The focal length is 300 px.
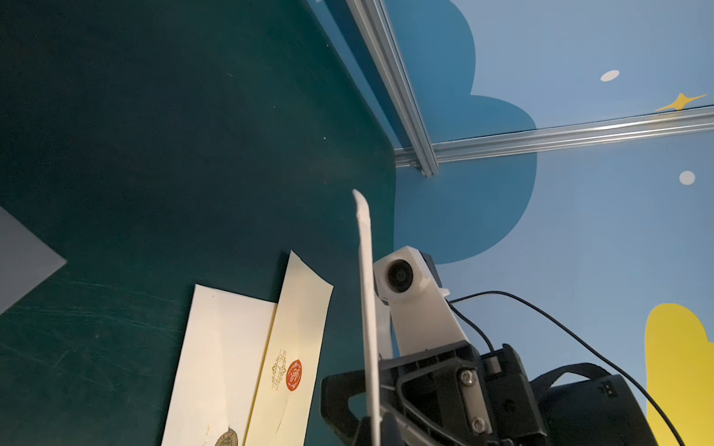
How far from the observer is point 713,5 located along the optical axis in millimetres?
379

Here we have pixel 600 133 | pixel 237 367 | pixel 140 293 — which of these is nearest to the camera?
pixel 140 293

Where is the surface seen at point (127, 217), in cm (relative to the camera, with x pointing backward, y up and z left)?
(-18.6, 0.2, 13.2)

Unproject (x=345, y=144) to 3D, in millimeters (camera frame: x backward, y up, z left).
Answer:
(-467, 108, 14)

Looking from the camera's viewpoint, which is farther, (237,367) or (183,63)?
(237,367)

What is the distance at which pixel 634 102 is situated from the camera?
0.55m

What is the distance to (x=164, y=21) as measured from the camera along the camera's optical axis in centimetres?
21.4

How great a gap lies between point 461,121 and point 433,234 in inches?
9.31

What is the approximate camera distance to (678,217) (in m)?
0.54

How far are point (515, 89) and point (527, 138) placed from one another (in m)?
0.15

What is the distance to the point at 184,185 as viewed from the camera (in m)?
0.22

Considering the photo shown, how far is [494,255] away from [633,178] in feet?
1.00

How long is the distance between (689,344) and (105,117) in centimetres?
85.4

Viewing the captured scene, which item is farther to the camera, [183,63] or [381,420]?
[183,63]

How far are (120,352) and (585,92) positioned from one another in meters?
0.72

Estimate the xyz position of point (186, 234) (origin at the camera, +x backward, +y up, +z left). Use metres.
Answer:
(-0.219, -0.009, 0.117)

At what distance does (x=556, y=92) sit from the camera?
1.780 feet

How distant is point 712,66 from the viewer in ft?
1.52

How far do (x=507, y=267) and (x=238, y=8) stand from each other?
613 millimetres

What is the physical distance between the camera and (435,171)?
716mm

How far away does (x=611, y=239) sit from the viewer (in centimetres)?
57.3

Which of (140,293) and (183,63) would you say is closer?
(140,293)

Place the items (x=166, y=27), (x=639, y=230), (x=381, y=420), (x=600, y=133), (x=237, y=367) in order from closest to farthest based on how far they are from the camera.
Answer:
(x=381, y=420)
(x=166, y=27)
(x=237, y=367)
(x=639, y=230)
(x=600, y=133)
